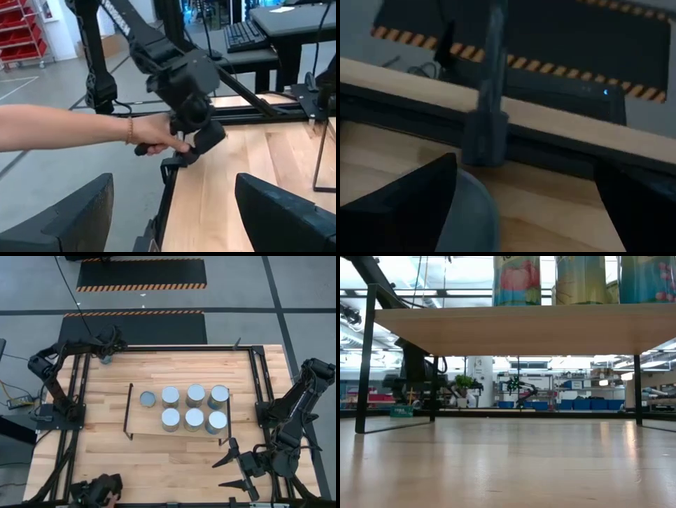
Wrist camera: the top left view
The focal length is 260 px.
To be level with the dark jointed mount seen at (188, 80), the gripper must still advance 303 millimetres.
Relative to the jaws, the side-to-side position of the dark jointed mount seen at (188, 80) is 41 millimetres to the right.
